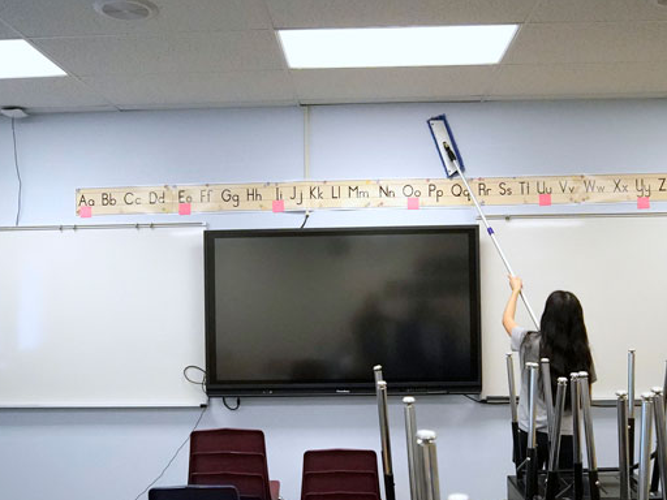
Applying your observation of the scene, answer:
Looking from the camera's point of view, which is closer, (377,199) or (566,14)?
(566,14)

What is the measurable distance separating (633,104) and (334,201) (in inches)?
80.4

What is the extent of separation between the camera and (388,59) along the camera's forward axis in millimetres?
3571

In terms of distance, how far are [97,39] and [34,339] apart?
7.18 feet

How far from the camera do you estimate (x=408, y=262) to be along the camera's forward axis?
4.19 m

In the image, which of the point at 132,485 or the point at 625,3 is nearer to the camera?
the point at 625,3

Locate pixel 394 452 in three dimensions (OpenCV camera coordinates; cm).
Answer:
(40, 133, 432)

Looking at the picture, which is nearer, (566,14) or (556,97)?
(566,14)

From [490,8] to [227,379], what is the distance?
268cm

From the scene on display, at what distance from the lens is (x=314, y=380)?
418 cm

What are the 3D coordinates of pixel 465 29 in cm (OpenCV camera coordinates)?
(65, -108, 327)

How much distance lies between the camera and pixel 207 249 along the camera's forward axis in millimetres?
4255

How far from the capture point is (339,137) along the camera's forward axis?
4.36m

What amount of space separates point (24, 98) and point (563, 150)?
3.40m

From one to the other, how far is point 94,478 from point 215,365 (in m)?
1.12

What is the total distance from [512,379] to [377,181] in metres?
2.14

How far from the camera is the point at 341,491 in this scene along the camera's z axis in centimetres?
263

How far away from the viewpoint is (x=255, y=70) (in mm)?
3658

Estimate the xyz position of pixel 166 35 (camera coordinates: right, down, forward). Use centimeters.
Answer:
(-78, -100, 312)

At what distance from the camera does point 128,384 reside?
435cm

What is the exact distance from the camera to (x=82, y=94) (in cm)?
405
